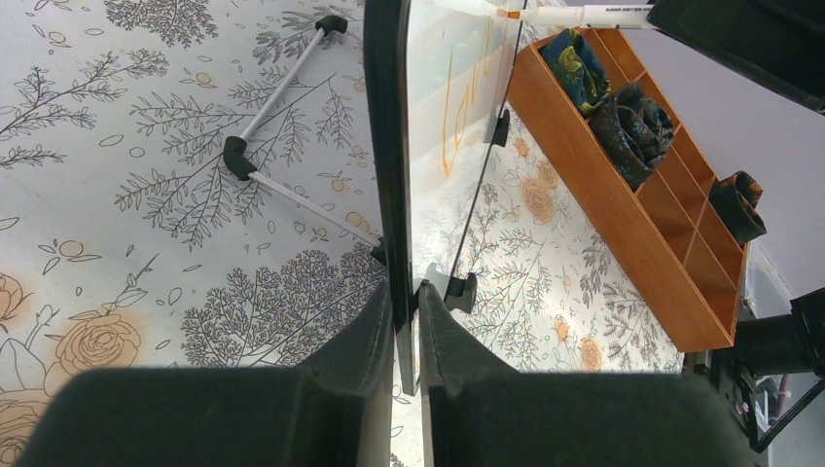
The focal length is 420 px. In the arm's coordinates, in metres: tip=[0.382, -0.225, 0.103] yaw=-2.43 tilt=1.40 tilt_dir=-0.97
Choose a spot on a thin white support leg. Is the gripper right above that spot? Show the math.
Thin white support leg: pixel (256, 175)
Spot straight below the gripper: (311, 346)
Gap right in the picture ≈ -0.047 m
Gap up in the picture ≈ 0.087 m
Picture right, in the arm's axes = (cos(yaw), sin(yaw)) = (cos(-2.43), sin(-2.43)) = (-0.757, -0.653)
Picture up, in the arm's axes = (-sin(yaw), cos(yaw)) = (0.653, -0.757)
Move = gap right × picture right + gap up × picture up = -0.047 × (-0.757, -0.653) + 0.087 × (0.653, -0.757) = (0.092, -0.035) m
New position = tip + move = (0.382, -0.225) + (0.092, -0.035) = (0.474, -0.260) m
Distance to move = √(0.092² + (-0.035)²) = 0.098 m
Lined up (within 0.02 m)? 0.098 ≥ 0.02, so no
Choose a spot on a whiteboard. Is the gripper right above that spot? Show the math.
Whiteboard: pixel (462, 43)
Spot straight below the gripper: (311, 346)
Gap right in the picture ≈ -0.020 m (measured parallel to the ground, though from here the point appears right of the landing spot)
Gap up in the picture ≈ 0.052 m
Picture right, in the arm's axes = (cos(yaw), sin(yaw)) = (cos(-2.43), sin(-2.43)) = (-0.757, -0.653)
Picture up, in the arm's axes = (-sin(yaw), cos(yaw)) = (0.653, -0.757)
Move = gap right × picture right + gap up × picture up = -0.020 × (-0.757, -0.653) + 0.052 × (0.653, -0.757) = (0.049, -0.026) m
New position = tip + move = (0.382, -0.225) + (0.049, -0.026) = (0.431, -0.251) m
Distance to move = √(0.049² + (-0.026)²) = 0.055 m
Lined up (within 0.02 m)? 0.055 ≥ 0.02, so no
